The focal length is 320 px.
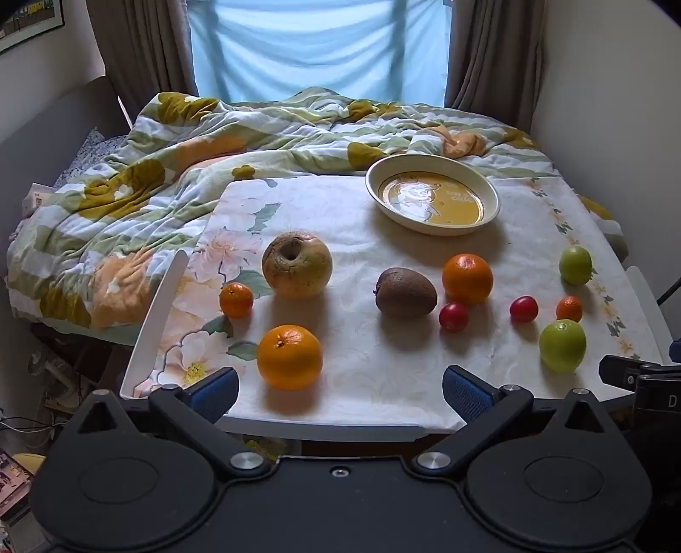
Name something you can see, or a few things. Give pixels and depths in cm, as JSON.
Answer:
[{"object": "rumpled flowered quilt", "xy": [170, 170], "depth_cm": 83.9}, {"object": "floral-cloth table", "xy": [348, 366], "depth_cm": 28.7}, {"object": "kiwi", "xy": [405, 292], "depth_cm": 29.4}, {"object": "empty cream plate", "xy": [432, 194], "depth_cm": 44.4}, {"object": "yellowish apple", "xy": [297, 263], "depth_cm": 29.3}]

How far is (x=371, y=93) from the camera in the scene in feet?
4.467

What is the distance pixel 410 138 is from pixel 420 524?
1064 mm

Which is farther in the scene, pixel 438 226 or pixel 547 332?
pixel 438 226

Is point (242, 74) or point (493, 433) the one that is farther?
point (242, 74)

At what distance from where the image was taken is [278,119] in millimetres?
918

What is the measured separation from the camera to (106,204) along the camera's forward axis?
735mm

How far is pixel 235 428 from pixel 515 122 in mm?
1706

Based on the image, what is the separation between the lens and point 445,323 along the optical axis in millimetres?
295

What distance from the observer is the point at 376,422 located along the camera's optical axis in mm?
251

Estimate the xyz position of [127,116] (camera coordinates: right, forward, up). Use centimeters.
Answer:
(-111.4, 117.4, 94.4)

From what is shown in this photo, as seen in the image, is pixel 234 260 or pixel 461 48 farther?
pixel 461 48

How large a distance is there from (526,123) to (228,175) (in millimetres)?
1369

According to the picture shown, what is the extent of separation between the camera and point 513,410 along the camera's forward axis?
76mm

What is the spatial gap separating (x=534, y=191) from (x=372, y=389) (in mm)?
478

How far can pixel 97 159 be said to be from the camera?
861 mm

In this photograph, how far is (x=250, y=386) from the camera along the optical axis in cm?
27.4

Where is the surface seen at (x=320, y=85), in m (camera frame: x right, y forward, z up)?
(-0.101, 1.329, 1.055)
